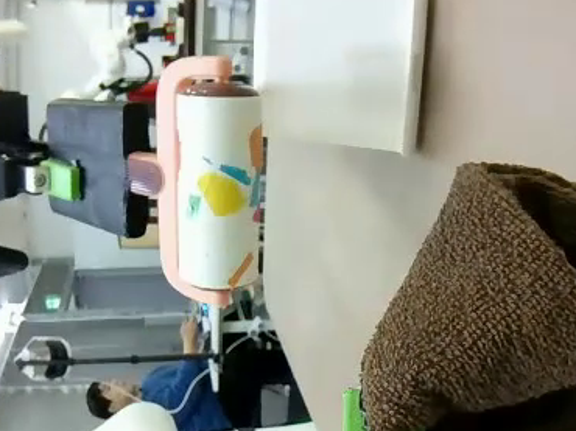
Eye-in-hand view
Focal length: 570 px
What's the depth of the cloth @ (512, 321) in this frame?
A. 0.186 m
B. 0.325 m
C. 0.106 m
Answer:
C
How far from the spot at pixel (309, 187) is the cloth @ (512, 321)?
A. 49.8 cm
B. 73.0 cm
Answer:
A
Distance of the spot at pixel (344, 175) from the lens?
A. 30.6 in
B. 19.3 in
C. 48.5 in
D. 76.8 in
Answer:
B
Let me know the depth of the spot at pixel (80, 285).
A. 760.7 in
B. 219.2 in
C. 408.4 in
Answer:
B
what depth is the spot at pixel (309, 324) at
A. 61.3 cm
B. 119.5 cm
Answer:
A
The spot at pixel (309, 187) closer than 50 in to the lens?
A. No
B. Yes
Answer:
B
